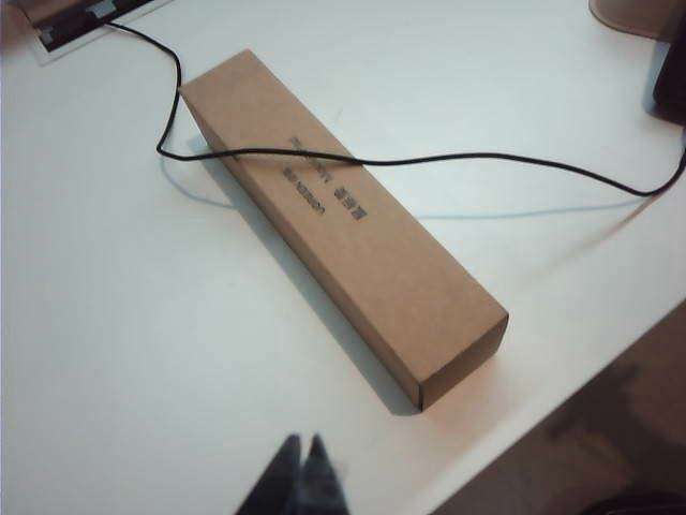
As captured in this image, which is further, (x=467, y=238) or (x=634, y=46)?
(x=634, y=46)

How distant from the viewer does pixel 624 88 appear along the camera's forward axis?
1.403ft

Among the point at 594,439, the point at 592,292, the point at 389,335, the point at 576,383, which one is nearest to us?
the point at 389,335

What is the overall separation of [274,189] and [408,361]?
0.146 metres

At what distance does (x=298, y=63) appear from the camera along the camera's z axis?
0.481 meters

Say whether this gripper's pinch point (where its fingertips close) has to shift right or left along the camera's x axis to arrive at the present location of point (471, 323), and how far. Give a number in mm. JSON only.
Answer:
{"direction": "right", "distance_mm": 75}

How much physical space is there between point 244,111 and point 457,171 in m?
0.175

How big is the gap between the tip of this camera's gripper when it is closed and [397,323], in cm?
18.3

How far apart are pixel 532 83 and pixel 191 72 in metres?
0.327

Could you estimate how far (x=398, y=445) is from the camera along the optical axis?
306mm

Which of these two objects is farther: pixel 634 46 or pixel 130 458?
pixel 634 46

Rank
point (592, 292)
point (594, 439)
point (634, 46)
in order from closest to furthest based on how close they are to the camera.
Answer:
point (592, 292) → point (634, 46) → point (594, 439)

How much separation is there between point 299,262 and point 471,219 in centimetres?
13.8

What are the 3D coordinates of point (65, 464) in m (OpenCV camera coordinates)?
(-0.187, 0.134, 0.319)

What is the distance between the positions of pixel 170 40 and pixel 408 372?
44.3 cm

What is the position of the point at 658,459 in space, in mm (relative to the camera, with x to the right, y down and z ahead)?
(588, 385, 935)

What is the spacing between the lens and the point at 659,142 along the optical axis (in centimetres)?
39.7

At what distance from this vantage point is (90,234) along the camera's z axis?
404mm

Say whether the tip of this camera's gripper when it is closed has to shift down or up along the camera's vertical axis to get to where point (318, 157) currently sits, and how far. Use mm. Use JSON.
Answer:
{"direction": "up", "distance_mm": 106}

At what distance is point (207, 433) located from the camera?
1.049ft

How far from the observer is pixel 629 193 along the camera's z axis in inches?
14.85

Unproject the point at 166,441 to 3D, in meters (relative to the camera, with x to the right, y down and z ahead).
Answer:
(-0.121, 0.119, 0.320)

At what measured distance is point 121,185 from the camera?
425mm

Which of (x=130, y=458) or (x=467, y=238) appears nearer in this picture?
(x=130, y=458)

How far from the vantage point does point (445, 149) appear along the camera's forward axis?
414 mm

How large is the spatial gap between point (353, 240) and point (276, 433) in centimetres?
13.5

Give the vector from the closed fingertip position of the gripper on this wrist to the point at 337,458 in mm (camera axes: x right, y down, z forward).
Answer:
(0, 87, 210)
